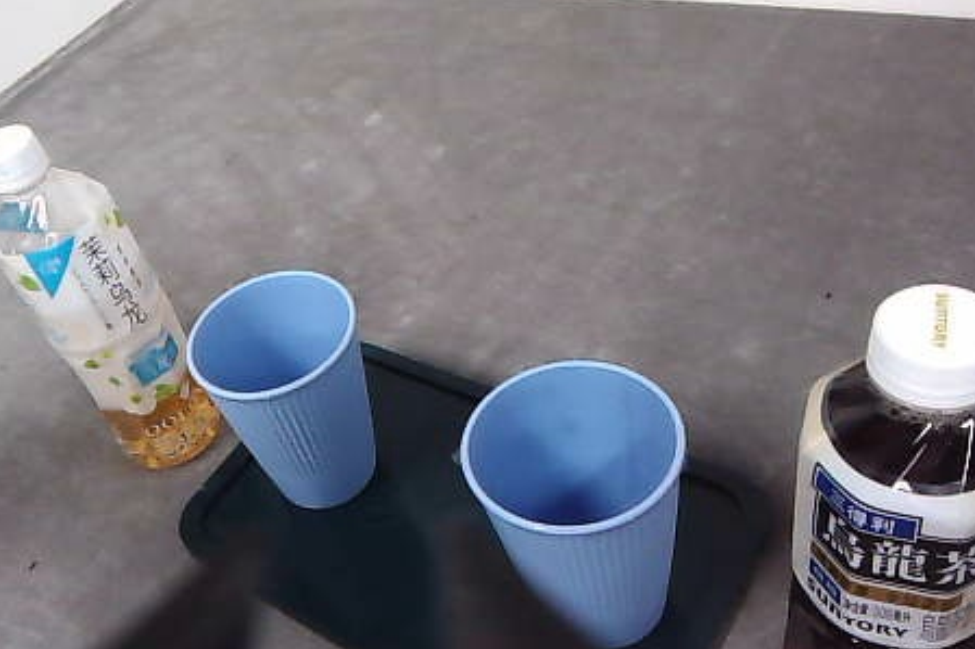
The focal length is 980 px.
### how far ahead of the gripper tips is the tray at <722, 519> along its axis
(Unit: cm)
approx. 28.3 centimetres

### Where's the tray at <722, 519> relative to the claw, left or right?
right

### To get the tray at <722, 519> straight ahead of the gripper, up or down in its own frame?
down

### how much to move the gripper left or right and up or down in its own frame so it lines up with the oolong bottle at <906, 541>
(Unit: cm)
14.2 centimetres right and 7.2 centimetres down

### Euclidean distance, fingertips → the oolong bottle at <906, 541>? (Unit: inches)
approx. 7.6 inches

